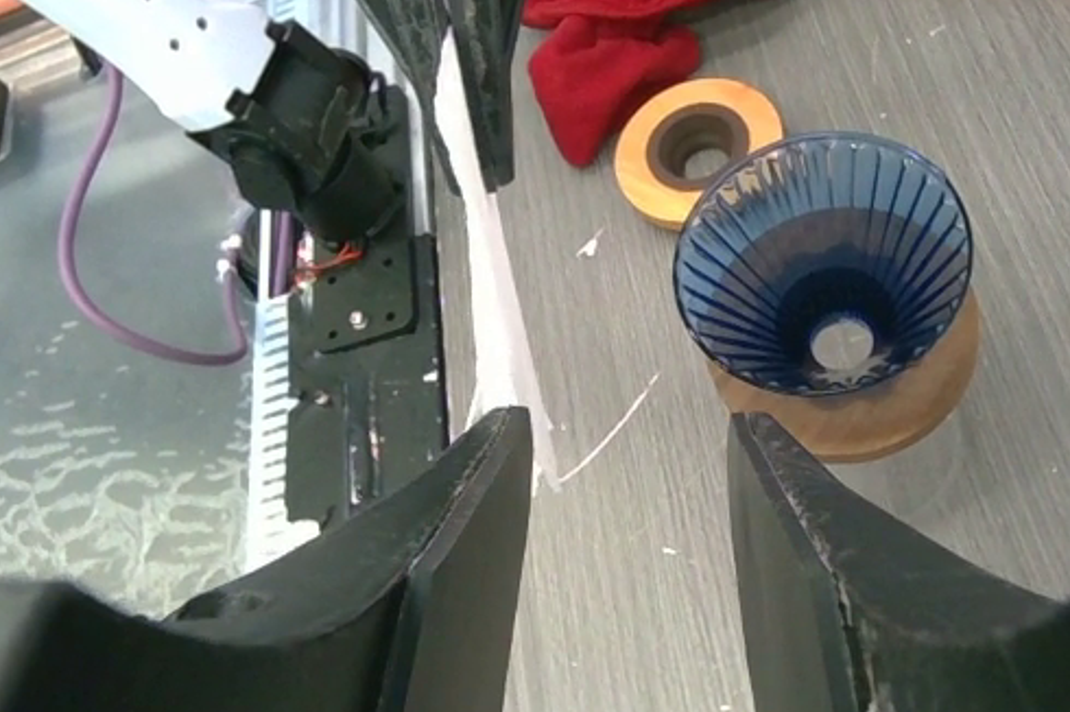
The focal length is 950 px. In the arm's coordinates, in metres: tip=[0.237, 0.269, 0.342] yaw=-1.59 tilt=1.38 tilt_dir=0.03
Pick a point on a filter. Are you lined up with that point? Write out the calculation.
Filter: pixel (826, 232)
Spot straight below the gripper: (815, 691)
Gap right in the picture: about 0.031 m
Gap up in the picture: about 0.136 m
Picture right, in the arm's axes = (cos(yaw), sin(yaw)) = (cos(-1.59), sin(-1.59)) = (-0.019, -1.000)
Picture up, in the arm's axes = (-sin(yaw), cos(yaw)) = (1.000, -0.019)
Move = gap right * picture right + gap up * picture up = 0.031 * (-0.019, -1.000) + 0.136 * (1.000, -0.019) = (0.135, -0.034) m
New position = tip + move = (0.237, 0.269) + (0.135, -0.034) = (0.372, 0.235) m
Distance to move = sqrt(0.135^2 + (-0.034)^2) = 0.139 m
Lined up (within 0.02 m)? 0.139 >= 0.02, so no
